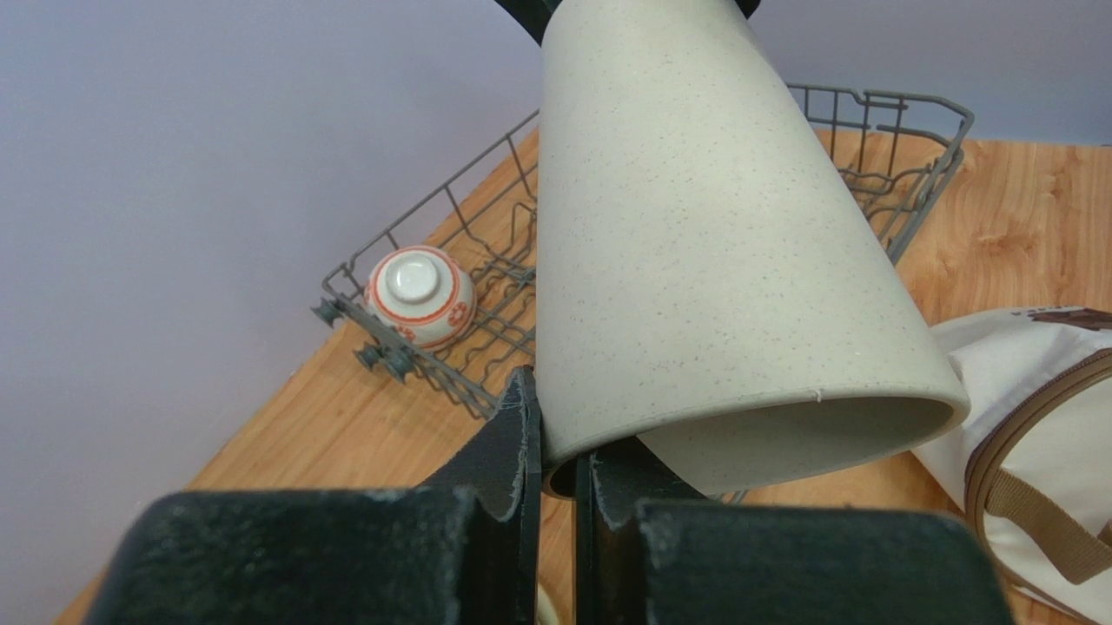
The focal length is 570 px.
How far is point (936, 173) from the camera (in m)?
0.432
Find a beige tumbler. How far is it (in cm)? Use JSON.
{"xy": [704, 234], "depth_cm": 10.2}
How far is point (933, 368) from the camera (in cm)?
9.4
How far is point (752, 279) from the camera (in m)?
0.096
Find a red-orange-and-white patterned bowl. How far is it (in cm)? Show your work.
Pixel: (418, 297)
Opposite edges: (378, 263), (469, 324)
Apparent span = √((469 - 378)² + (324 - 263)²) = 110 px
Real span ≈ 10.5 cm
Depth = focal length · real span / apparent span = 570 · 10.5 / 110 = 54.4 cm
